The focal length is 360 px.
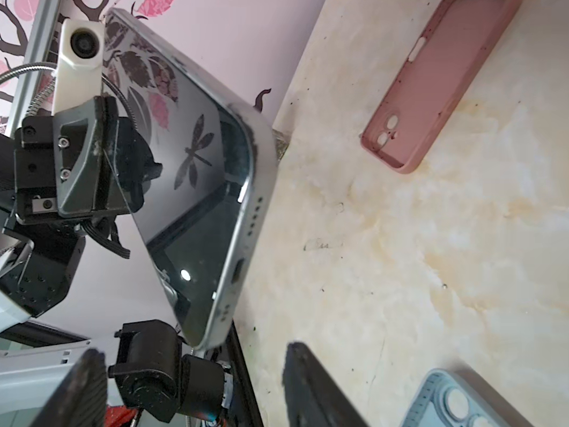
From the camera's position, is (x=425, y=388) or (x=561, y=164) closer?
(x=561, y=164)

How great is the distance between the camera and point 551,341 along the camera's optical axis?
230 mm

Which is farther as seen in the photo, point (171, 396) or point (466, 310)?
point (171, 396)

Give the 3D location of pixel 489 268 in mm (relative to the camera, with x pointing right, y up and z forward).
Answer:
(118, -28, 264)

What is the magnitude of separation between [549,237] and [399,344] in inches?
4.59

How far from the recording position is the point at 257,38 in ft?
2.145

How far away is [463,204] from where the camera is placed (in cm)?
29.0

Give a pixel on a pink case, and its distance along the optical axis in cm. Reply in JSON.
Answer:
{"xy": [440, 75], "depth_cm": 33.8}

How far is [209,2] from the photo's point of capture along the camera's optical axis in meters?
0.604

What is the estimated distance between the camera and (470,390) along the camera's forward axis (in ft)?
0.820

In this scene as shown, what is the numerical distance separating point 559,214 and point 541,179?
0.84 inches

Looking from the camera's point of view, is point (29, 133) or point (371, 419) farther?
point (371, 419)

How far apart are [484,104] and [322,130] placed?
0.218 meters

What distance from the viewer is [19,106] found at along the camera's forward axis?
20.81 inches

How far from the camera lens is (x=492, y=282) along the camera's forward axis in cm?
26.1

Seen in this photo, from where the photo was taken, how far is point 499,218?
0.874 feet

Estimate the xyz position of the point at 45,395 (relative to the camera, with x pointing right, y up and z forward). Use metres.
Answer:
(-0.278, -0.201, 0.397)

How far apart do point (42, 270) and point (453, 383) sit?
1.038 ft
